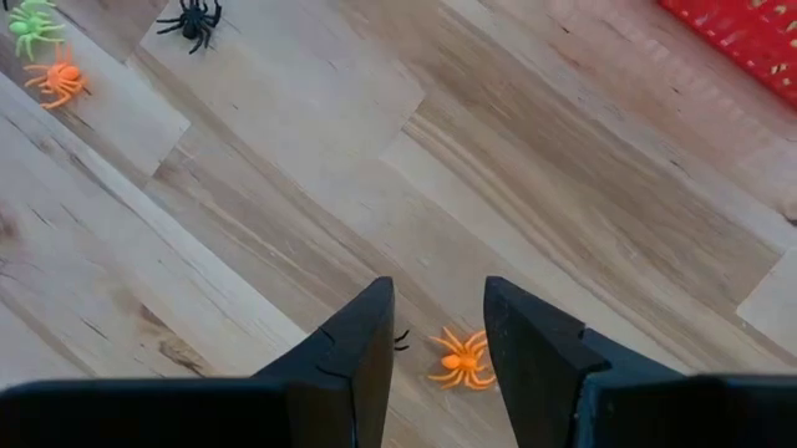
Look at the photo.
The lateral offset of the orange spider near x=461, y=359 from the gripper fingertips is 0.015 metres right.
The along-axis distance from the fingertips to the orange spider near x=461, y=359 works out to 0.059 metres.
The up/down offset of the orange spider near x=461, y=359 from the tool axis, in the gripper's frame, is 0.069 metres down.
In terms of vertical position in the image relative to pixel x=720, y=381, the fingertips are further up.
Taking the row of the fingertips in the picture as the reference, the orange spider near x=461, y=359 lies below it.
